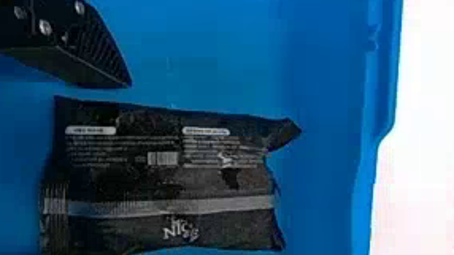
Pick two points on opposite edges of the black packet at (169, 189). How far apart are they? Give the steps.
Actual span ≈ 12.6 cm
Edges: (44, 177), (272, 199)
Span in the image = sqrt((272 - 44)^2 + (199 - 177)^2) = 229 px
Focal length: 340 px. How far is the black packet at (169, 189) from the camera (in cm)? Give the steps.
Depth = focal length * actual span / span in the image = 340 * 12.6 / 229 = 18.7 cm
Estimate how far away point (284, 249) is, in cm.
23.8
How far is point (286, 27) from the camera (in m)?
0.225
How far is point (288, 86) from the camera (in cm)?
22.9
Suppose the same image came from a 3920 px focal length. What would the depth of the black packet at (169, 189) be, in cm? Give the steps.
Depth = focal length * actual span / span in the image = 3920 * 12.6 / 229 = 215.7 cm
